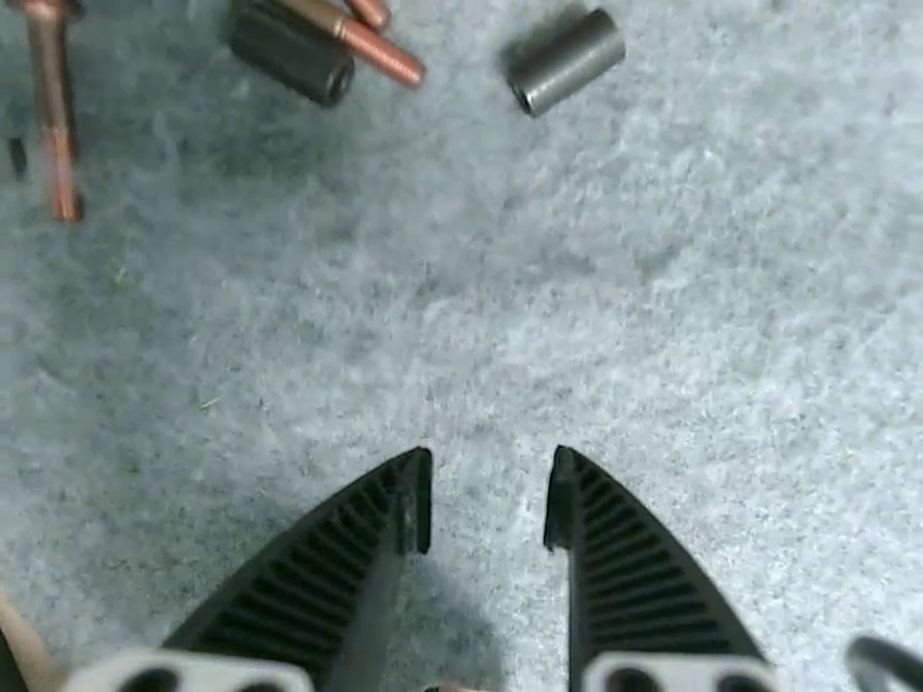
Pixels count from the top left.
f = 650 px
A grasp on the grey sleeve requires a jaw opening of about 0.017 m.
The overall length of the grey sleeve works out to 0.036 m.
As far as I can tell, the grey sleeve is 0.197 m from the camera.
